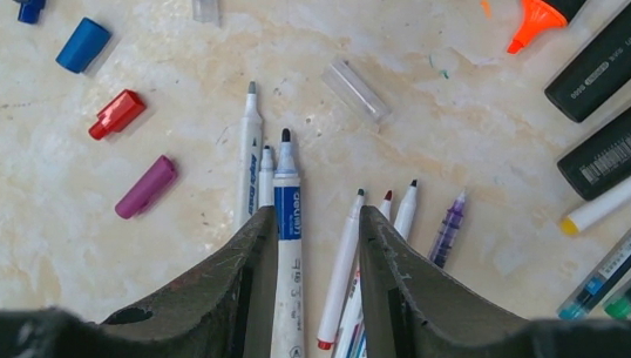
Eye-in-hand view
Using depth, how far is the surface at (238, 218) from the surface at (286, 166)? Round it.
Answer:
The distance from the surface at (238, 218) to the surface at (286, 166) is 4 centimetres.
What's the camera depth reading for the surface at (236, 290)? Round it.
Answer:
The picture puts the surface at (236, 290) at a depth of 9 centimetres.
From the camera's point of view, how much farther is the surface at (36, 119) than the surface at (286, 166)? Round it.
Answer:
The offset in depth of the surface at (36, 119) relative to the surface at (286, 166) is 4 centimetres.
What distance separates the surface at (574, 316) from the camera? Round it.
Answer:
The surface at (574, 316) lies at roughly 25 centimetres from the camera.
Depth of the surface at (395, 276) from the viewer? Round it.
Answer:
The picture puts the surface at (395, 276) at a depth of 9 centimetres.
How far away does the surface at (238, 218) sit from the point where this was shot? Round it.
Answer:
Judging by eye, the surface at (238, 218) is 28 centimetres from the camera.
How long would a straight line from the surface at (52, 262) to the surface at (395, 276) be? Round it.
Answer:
The straight-line distance between the surface at (52, 262) and the surface at (395, 276) is 28 centimetres.
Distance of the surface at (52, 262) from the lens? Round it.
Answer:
The camera depth at the surface at (52, 262) is 31 centimetres.
